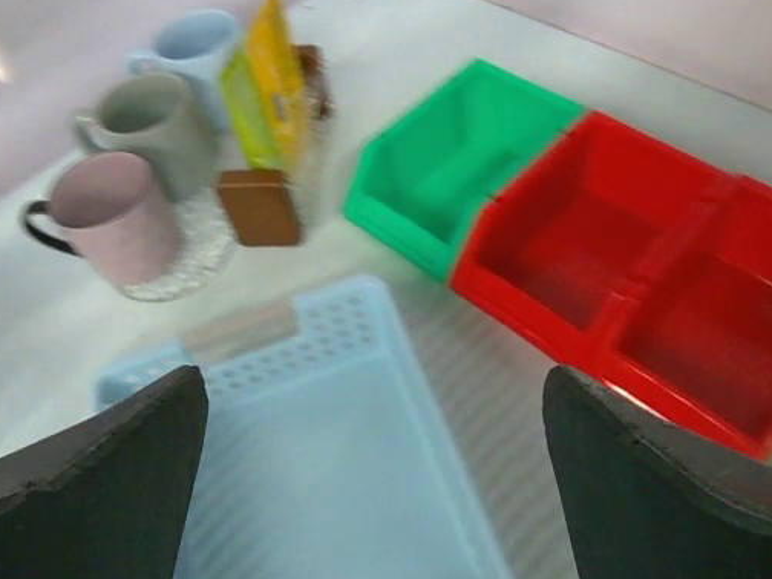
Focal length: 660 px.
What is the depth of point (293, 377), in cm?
50.5
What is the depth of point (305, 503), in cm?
45.4
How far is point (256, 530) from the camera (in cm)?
44.7
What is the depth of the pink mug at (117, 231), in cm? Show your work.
Physical span ~ 11.6 cm
Edge pixels: (65, 172), (157, 276)
Span in the image = sqrt((157 - 65)**2 + (276 - 172)**2) = 139 px
Distance from the camera = focal length * physical span / span in the image = 660 * 11.6 / 139 = 55.1 cm
